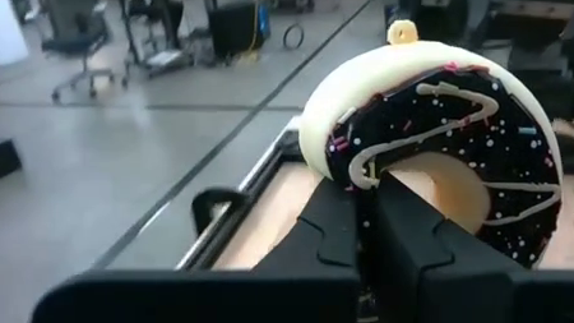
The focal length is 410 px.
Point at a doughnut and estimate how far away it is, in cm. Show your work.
Location: (419, 107)
Endpoints: (325, 80), (559, 185)
Span in the image = sqrt((559 - 325)^2 + (185 - 80)^2) = 256 px
Physical span ≈ 6.4 cm
Distance from the camera = focal length * physical span / span in the image = 410 * 6.4 / 256 = 10.2 cm
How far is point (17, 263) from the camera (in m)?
1.793
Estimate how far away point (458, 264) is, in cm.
6.0
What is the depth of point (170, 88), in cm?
381.0
